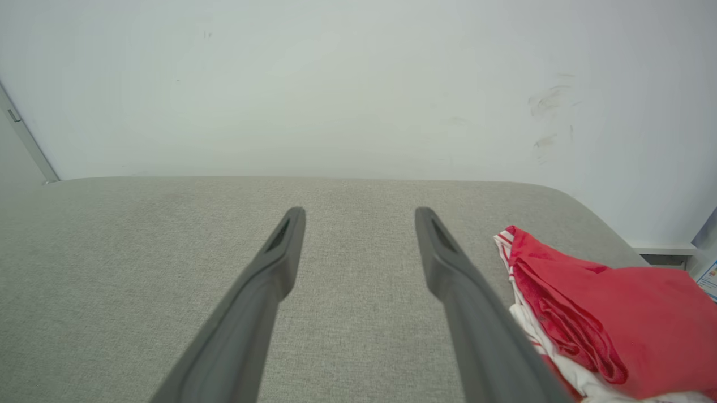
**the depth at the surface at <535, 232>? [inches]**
14.6 inches.

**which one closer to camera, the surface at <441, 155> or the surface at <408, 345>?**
The surface at <408, 345>.

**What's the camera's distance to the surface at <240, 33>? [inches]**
22.4 inches.

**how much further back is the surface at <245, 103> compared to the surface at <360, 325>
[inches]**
15.4 inches.

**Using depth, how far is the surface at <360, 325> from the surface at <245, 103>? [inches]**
23.1 inches.

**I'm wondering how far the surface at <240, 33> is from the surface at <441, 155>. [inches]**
20.4 inches.

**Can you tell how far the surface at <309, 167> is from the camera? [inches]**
28.0 inches.

